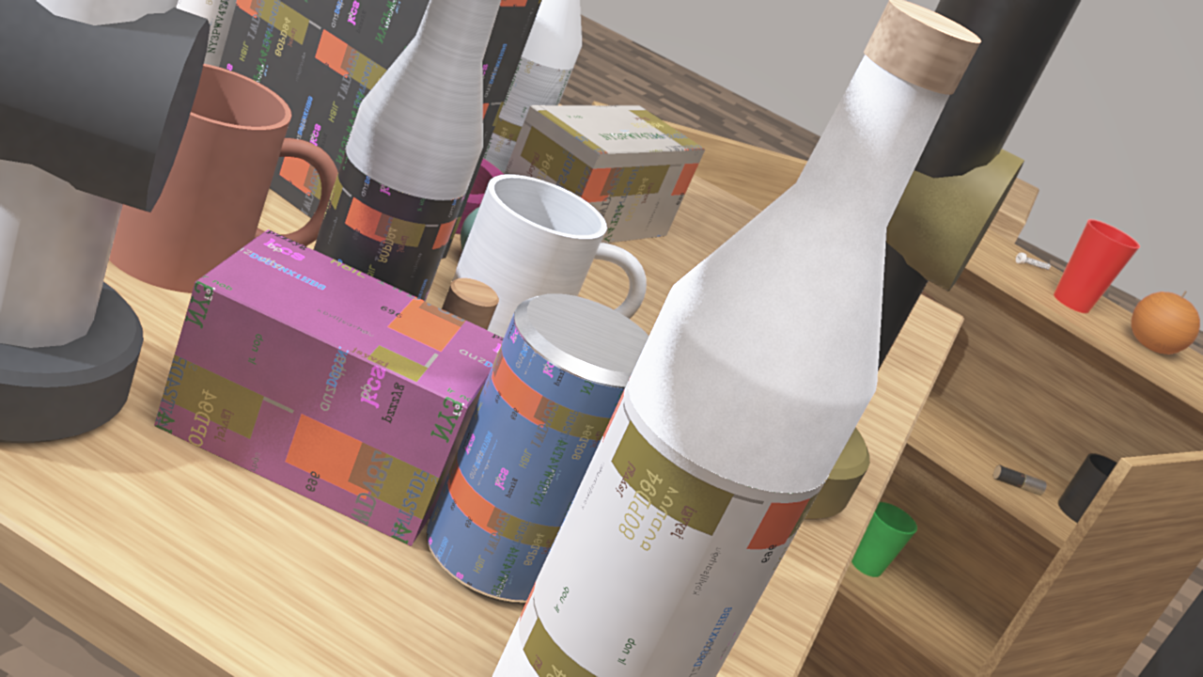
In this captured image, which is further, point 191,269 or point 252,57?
point 252,57

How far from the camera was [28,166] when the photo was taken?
1.697ft

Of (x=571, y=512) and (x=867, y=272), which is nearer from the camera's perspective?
(x=867, y=272)

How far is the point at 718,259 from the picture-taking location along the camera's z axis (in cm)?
44.6

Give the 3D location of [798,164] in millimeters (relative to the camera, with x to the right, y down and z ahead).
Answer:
(271, -240, 1892)

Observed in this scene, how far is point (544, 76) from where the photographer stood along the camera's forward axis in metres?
0.951

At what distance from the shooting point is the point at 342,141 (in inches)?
31.84

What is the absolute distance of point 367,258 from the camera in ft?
2.109

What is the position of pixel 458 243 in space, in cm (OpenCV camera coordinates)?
(-9.3, -6.2, 88.6)

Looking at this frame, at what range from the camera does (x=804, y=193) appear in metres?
0.430

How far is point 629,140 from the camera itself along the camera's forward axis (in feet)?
3.128

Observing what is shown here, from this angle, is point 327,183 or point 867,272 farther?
point 327,183

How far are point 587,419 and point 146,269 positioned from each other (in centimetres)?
28.1

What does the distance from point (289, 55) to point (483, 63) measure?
129 mm

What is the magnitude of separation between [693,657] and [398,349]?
0.191m

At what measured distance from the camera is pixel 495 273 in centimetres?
76.7

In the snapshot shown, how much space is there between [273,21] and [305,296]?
29.2cm

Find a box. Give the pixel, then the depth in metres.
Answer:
[610, 164], 0.924 metres
